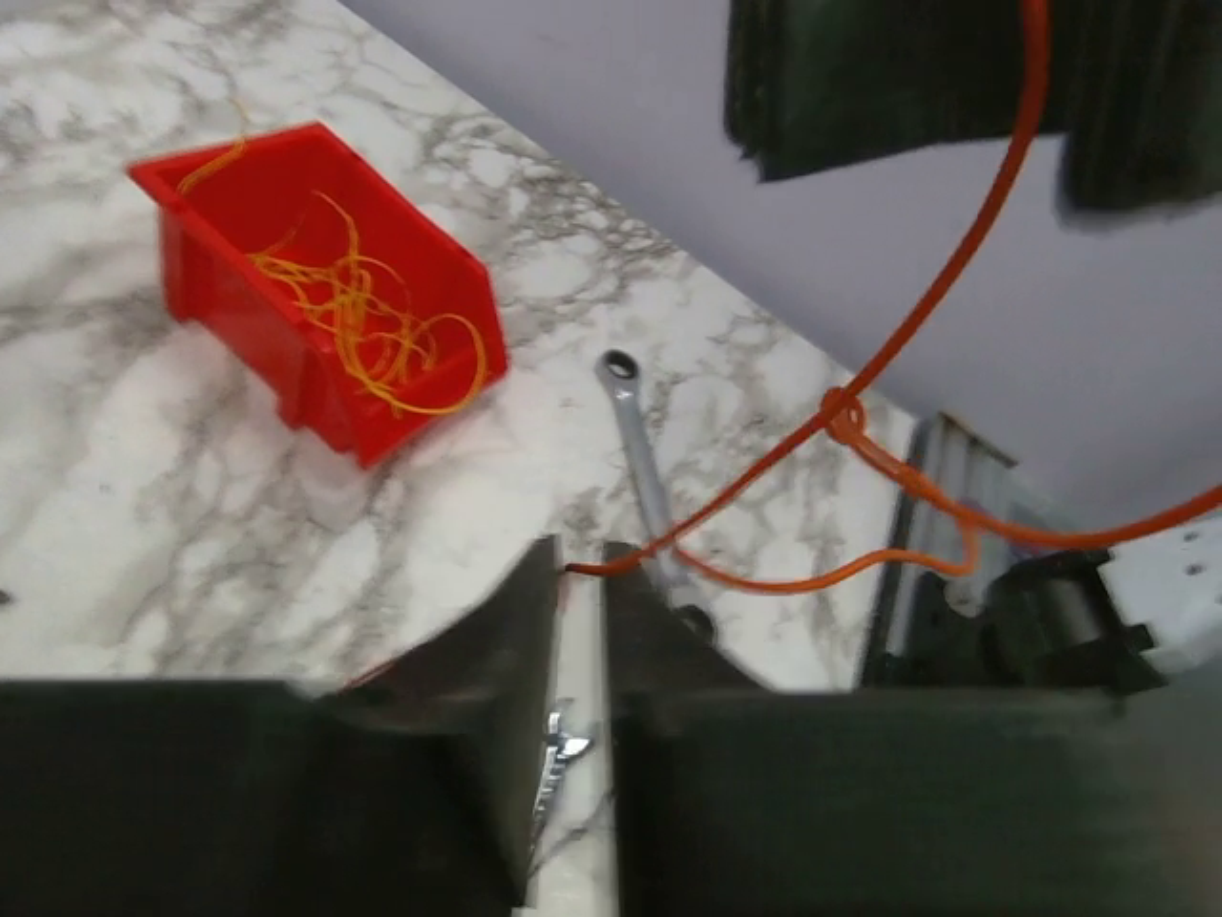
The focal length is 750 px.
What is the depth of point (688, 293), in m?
0.646
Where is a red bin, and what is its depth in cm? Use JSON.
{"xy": [249, 205], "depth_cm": 42.6}
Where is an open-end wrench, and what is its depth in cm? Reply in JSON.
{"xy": [617, 371], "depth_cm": 54.7}
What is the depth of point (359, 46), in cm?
64.4
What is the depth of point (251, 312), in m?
0.379
